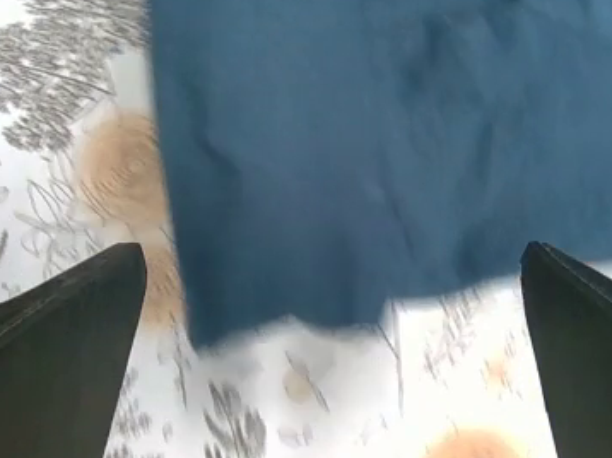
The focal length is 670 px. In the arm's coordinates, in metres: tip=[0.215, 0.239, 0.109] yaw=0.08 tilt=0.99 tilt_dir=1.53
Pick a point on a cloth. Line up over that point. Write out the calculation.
Cloth: at (482, 7)
Spot straight below the gripper: (285, 253)
Error right in the image ≈ 0.076 m
Error up in the image ≈ 0.095 m
Image right, in the arm's axes = (cos(yaw), sin(yaw)) = (cos(0.08), sin(0.08)) = (0.997, 0.080)
Image up, in the arm's axes = (-sin(yaw), cos(yaw)) = (-0.080, 0.997)
Move = error right × image right + error up × image up = 0.076 × (0.997, 0.080) + 0.095 × (-0.080, 0.997) = (0.068, 0.101) m
Target = tip + move = (0.215, 0.239) + (0.068, 0.101) = (0.283, 0.340) m
Length of the move = √(0.068² + 0.101²) = 0.122 m
Already lined up (within 0.02 m)? 0.122 ≥ 0.02, so no
